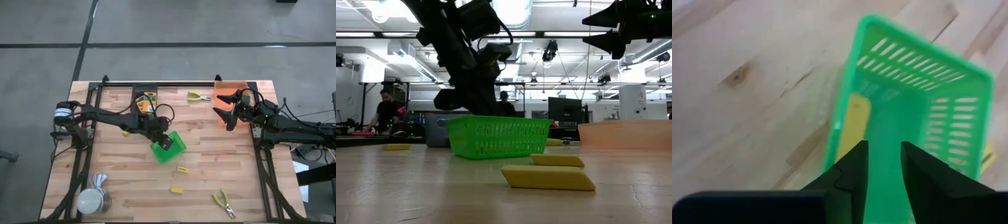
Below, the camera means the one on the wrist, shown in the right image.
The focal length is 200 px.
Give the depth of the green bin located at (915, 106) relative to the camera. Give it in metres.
0.187m
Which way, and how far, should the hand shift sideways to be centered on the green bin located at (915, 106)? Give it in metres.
0.035m to the right
